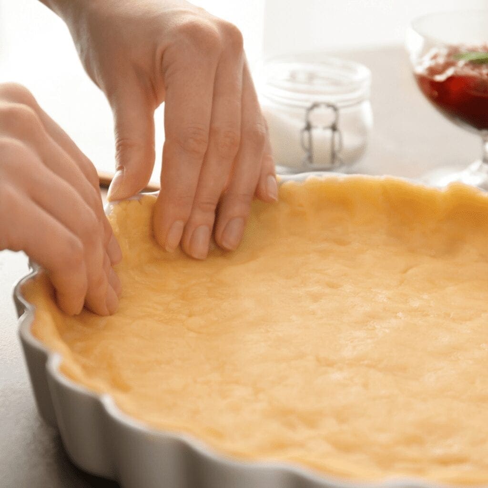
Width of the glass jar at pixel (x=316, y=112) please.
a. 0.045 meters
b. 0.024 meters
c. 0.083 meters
c
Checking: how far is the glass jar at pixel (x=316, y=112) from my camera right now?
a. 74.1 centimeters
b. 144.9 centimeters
a
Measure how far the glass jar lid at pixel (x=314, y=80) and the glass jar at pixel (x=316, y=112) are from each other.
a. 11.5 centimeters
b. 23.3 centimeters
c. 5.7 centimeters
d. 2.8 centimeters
c
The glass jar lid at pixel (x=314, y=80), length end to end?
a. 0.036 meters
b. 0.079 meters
b
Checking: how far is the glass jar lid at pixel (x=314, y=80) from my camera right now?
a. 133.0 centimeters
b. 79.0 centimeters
b
